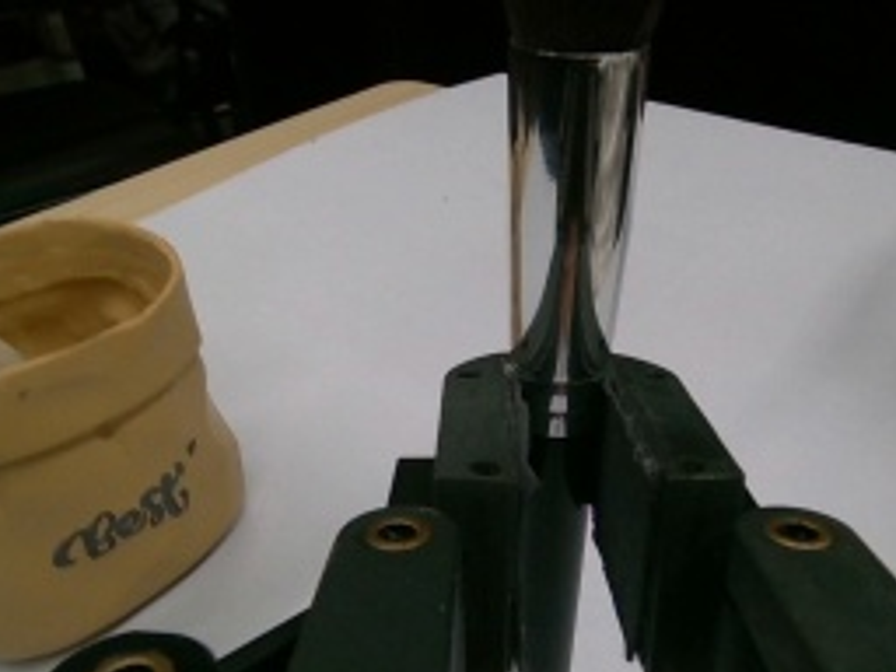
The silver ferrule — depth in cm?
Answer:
7.4 centimetres
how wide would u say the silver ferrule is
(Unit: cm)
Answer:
1.3 centimetres
